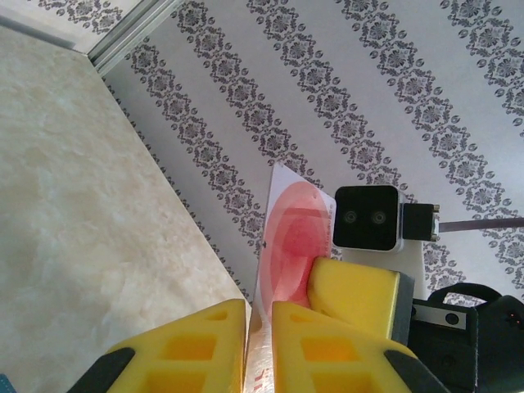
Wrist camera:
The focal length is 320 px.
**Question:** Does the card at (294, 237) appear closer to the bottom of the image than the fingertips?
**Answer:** no

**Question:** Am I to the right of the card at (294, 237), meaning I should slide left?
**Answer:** no

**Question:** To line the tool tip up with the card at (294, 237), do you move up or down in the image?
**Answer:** up

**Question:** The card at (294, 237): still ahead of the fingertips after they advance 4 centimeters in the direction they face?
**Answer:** no

